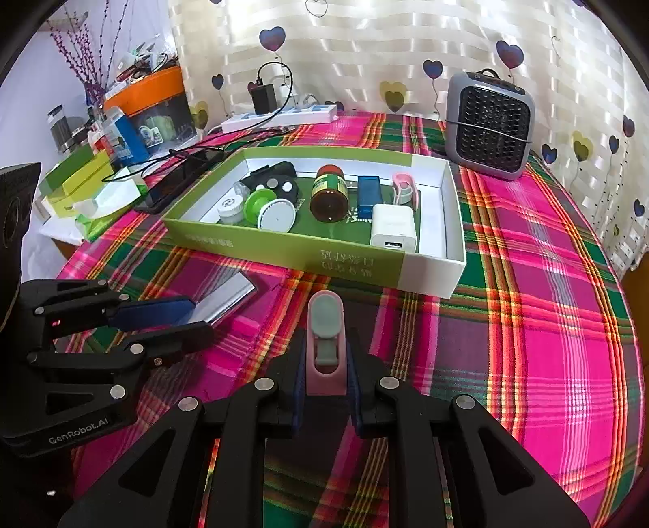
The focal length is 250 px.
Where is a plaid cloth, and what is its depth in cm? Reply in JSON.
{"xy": [532, 334], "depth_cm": 12.1}
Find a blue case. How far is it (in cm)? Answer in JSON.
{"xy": [370, 197], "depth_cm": 20.3}
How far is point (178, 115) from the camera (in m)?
0.440
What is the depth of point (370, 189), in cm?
21.0
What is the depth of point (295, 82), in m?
0.449
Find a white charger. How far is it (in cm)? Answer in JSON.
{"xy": [393, 222], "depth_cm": 17.1}
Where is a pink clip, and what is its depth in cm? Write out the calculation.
Pixel: (323, 382)
Opposite edges: (306, 343), (345, 343)
Apparent size = 345 - 306 = 39 px
Real size ≈ 1.7 cm
Depth = focal length · real size / apparent size = 250 · 1.7 / 39 = 10.9 cm
